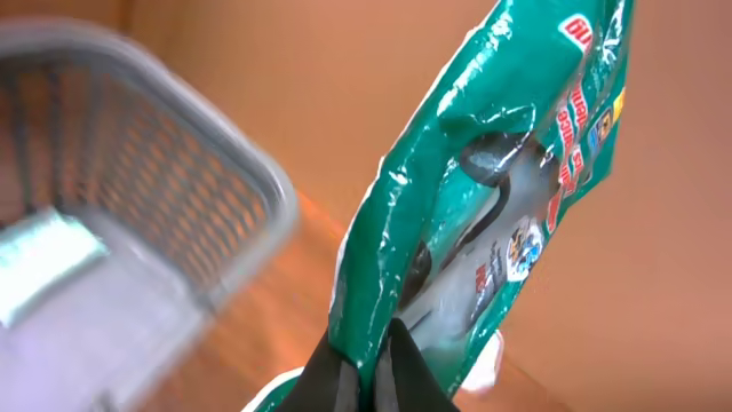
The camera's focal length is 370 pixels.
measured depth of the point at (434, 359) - 4.7 inches
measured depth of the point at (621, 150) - 21.3 inches
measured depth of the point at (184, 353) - 20.0 inches
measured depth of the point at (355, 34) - 23.1 inches
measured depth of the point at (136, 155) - 17.5 inches
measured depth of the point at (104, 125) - 16.7 inches
